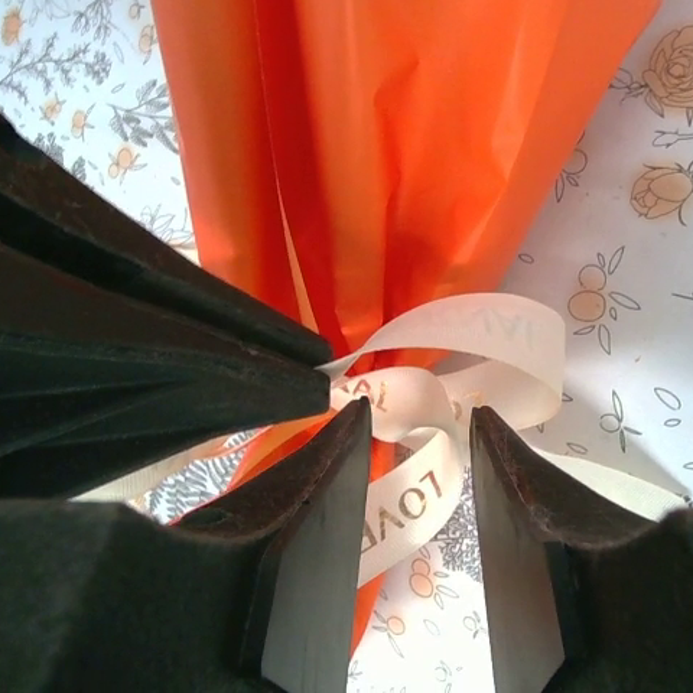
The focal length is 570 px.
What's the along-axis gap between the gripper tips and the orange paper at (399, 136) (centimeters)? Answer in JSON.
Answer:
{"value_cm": 5.9}
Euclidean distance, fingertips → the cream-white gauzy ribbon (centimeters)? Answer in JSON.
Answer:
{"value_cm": 1.6}
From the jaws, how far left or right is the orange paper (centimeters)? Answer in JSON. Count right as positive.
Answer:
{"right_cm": -0.6}
